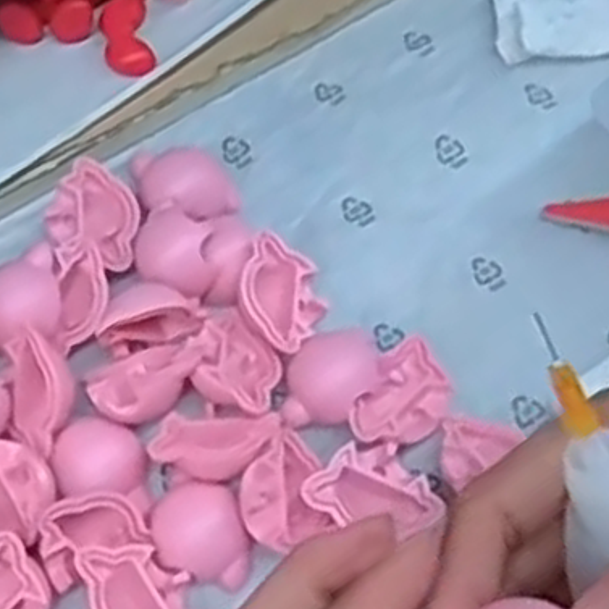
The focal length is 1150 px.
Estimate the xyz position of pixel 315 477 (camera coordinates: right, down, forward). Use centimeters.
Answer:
(0.3, 4.7, 31.7)

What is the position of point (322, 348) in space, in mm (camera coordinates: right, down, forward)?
(5, 13, 337)

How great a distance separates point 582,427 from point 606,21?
0.220 m

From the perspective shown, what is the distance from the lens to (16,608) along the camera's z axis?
0.305 metres

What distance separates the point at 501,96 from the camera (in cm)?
39.0

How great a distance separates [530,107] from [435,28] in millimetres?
44

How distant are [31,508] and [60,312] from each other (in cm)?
6.4

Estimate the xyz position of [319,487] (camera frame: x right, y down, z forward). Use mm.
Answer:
(4, 50, 316)

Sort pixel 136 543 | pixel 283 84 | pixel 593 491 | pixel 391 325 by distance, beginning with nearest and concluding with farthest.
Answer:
1. pixel 593 491
2. pixel 136 543
3. pixel 391 325
4. pixel 283 84

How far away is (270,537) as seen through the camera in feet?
1.027

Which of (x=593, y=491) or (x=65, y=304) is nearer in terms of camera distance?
(x=593, y=491)

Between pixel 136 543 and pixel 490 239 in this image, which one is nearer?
pixel 136 543

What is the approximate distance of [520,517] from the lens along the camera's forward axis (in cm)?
24.7

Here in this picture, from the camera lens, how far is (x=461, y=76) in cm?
39.1

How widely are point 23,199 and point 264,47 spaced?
0.314ft

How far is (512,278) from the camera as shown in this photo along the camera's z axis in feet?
1.190

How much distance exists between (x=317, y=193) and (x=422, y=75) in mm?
58

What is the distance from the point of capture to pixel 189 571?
12.32 inches

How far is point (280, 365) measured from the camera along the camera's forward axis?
1.113 ft

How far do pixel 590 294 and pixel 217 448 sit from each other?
0.129m

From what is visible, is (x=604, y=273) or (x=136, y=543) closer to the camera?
(x=136, y=543)

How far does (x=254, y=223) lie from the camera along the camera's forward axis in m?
0.373

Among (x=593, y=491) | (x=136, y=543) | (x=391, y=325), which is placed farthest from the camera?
(x=391, y=325)
